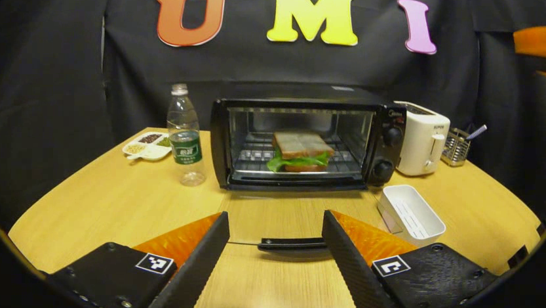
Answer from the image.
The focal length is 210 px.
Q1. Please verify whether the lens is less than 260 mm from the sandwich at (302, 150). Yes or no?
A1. No.

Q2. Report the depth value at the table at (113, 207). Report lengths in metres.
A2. Approximately 0.298 m.

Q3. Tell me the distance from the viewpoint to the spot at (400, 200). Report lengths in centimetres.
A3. Approximately 32.0 cm.

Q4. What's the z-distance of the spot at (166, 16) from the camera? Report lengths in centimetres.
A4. Approximately 55.5 cm.

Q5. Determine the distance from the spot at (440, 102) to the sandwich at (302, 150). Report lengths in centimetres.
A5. Approximately 70.9 cm.

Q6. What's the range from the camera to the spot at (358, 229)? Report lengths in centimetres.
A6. Approximately 11.5 cm.

